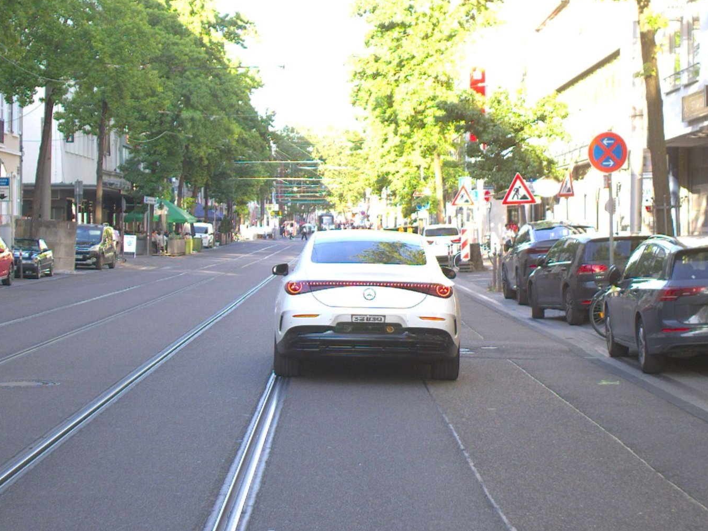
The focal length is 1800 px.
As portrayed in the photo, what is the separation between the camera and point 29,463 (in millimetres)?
11548

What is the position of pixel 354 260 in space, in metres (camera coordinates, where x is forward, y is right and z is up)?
(17.17, 0.00, 0.05)

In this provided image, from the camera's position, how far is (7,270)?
158ft

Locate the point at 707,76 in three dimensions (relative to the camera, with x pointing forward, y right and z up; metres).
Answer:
(43.59, 8.53, 4.54)

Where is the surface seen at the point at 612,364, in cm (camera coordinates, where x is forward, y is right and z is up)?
(2067, 296, -112)

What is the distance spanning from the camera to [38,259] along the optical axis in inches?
2209

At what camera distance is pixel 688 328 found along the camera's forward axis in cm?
1842

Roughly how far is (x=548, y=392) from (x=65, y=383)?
4.54m

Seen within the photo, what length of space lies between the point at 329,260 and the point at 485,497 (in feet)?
23.3

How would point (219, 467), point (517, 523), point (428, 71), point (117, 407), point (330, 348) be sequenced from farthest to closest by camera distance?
point (428, 71) > point (330, 348) > point (117, 407) > point (219, 467) > point (517, 523)

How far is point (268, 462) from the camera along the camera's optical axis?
1177 cm

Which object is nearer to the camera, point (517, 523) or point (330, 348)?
point (517, 523)

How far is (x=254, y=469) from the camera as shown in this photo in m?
11.4

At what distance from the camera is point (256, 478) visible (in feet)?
36.8

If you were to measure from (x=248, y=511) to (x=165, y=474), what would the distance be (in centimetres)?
130

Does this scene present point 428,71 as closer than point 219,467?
No

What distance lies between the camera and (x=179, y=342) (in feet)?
76.0

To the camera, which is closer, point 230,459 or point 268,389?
point 230,459

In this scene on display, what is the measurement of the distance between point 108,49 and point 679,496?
50760mm

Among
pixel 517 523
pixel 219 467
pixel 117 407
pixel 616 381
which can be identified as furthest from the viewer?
pixel 616 381

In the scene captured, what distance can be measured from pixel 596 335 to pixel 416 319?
31.3 feet

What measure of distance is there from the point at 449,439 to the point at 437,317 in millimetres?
3537

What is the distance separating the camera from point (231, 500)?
395 inches
